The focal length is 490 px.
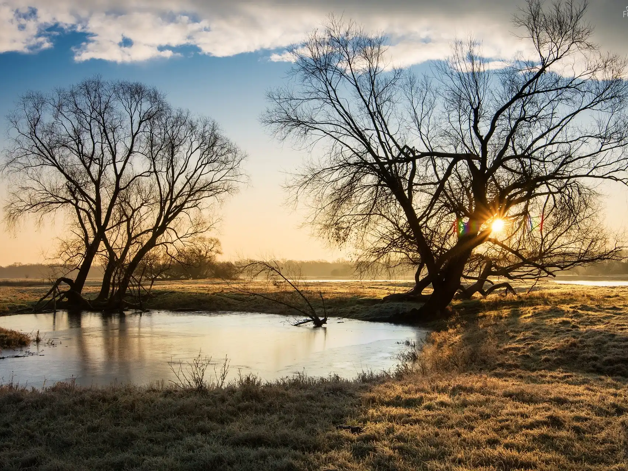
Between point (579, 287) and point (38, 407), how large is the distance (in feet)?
121

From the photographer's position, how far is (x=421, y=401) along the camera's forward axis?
7.28 metres

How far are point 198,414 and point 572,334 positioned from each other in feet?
33.0

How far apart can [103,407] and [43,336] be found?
1310 cm

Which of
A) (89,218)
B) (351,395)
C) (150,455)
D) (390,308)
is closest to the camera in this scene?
(150,455)

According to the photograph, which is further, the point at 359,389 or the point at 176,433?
the point at 359,389

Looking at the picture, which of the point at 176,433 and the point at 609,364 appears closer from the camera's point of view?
the point at 176,433

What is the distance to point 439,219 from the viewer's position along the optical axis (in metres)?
18.8

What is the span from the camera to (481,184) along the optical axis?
18.1 meters

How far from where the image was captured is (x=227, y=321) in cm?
2344

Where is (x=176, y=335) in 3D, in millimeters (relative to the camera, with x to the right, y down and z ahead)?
(-5143, 3753, 18346)

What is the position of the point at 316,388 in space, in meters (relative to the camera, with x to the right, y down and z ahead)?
(0.05, 2.56, 8.16)

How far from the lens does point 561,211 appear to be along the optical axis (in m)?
18.5

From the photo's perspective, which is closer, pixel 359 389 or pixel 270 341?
pixel 359 389

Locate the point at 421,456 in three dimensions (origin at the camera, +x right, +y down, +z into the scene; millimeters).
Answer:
(1136, 2328, 5110)

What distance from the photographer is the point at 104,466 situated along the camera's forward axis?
5.15 meters

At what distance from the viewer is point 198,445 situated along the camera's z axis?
5.60 m

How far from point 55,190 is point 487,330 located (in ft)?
80.3

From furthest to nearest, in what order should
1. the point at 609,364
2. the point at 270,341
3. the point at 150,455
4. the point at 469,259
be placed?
the point at 469,259 > the point at 270,341 > the point at 609,364 > the point at 150,455

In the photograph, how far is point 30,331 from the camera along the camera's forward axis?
19.6m

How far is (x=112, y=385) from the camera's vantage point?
28.3ft

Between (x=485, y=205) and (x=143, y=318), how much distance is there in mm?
17877

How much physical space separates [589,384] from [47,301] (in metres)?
29.5
